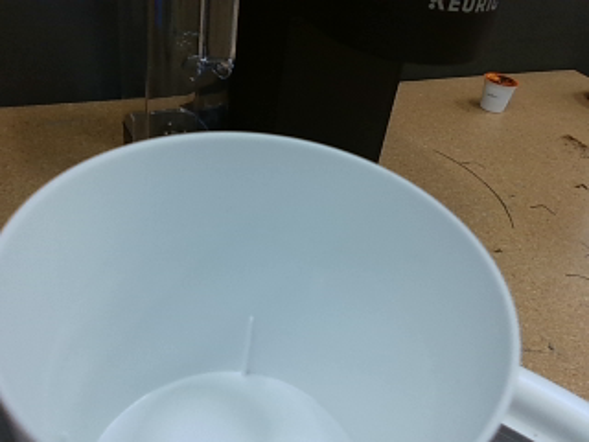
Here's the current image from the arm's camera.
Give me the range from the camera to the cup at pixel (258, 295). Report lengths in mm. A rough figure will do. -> I'd say 129 millimetres.
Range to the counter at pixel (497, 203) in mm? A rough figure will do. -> I'd say 615 millimetres.
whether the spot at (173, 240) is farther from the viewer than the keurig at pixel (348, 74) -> no
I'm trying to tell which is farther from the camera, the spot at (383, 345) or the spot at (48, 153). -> The spot at (48, 153) is more distant.
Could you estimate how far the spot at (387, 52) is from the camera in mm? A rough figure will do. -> Estimated at 345 millimetres.
